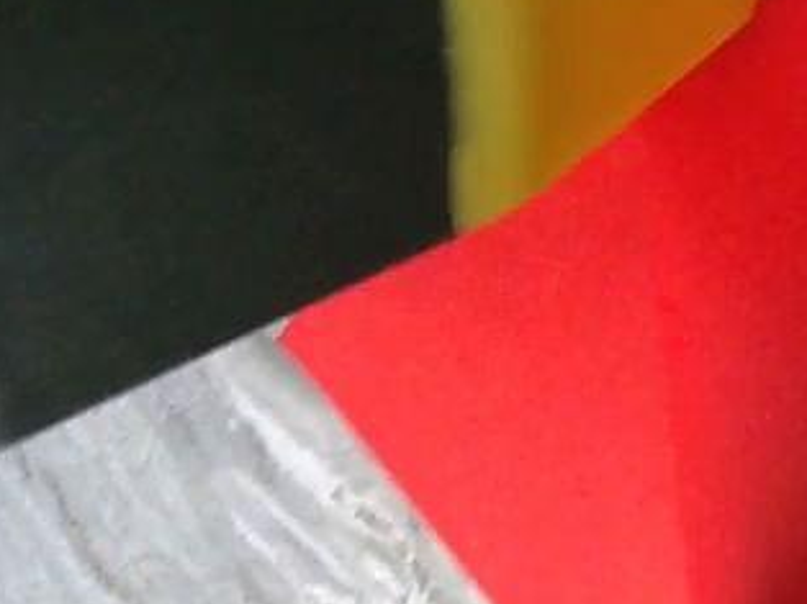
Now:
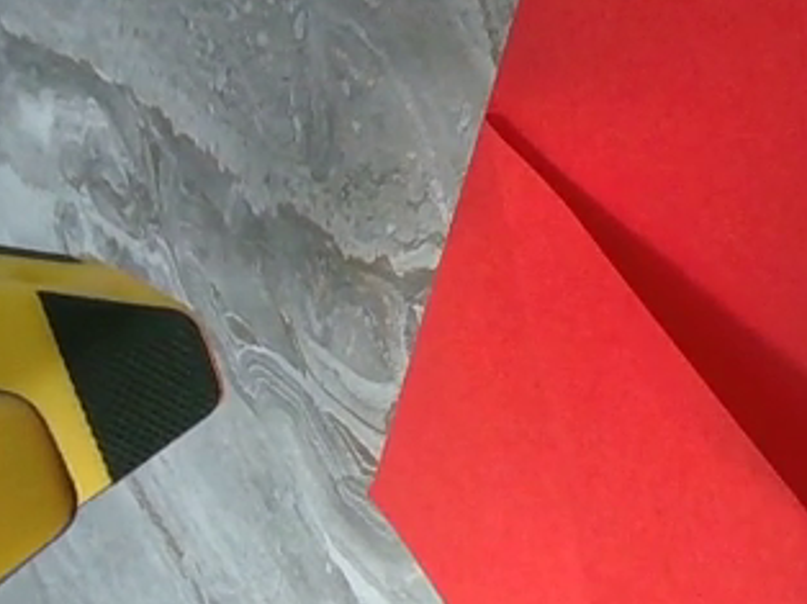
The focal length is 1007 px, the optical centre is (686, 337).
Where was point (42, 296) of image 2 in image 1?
moved
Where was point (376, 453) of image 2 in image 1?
hidden
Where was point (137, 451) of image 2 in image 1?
moved
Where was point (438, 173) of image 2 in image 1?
out of view
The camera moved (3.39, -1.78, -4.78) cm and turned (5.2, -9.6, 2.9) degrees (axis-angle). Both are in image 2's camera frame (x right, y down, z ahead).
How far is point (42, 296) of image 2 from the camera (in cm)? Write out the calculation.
Same point in image 1: it moved, so can't triangulate
Estimated depth: about 13.8 cm
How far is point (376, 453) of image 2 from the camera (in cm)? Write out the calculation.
Same point in image 1: hidden, so can't triangulate
Estimated depth: about 19.6 cm
